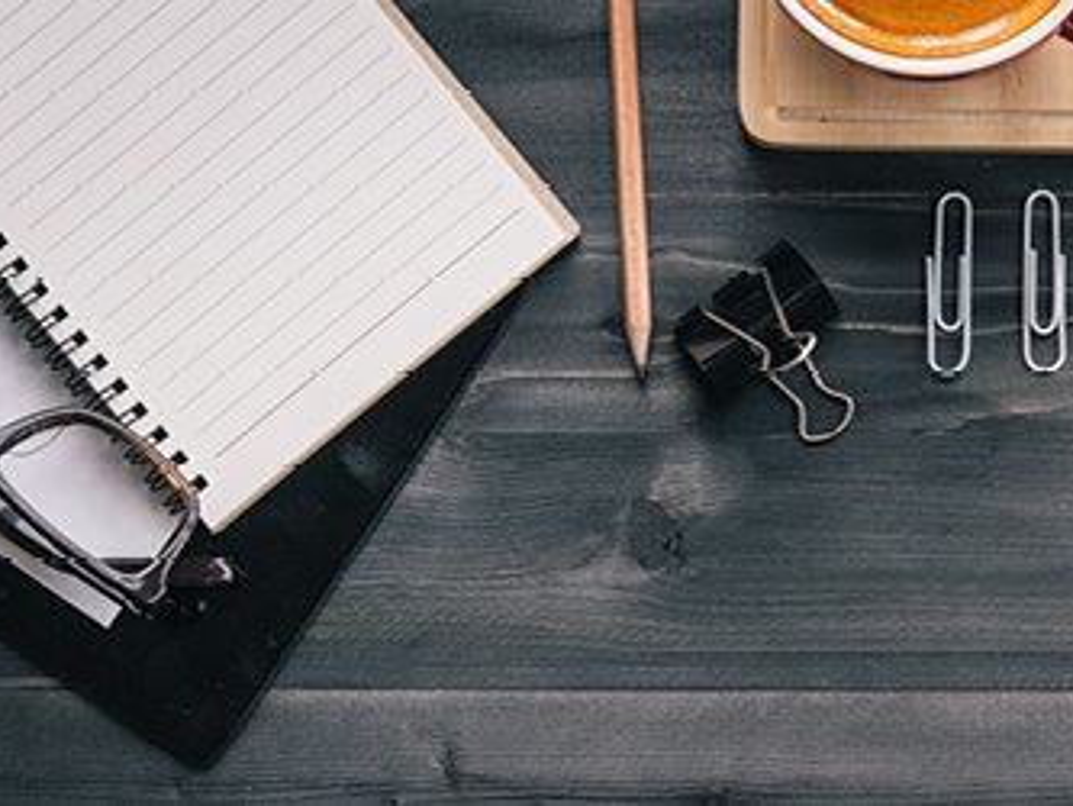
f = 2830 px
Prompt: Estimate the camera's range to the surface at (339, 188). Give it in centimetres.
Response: 76.6 cm

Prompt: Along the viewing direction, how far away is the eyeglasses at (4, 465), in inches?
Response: 30.0 in

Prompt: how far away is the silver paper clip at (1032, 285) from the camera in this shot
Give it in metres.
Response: 0.773 m

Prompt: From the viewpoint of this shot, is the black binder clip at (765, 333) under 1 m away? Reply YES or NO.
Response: YES

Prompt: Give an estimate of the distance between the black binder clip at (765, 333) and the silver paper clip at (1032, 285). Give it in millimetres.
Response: 75 mm

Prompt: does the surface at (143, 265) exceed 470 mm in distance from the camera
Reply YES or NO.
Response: YES

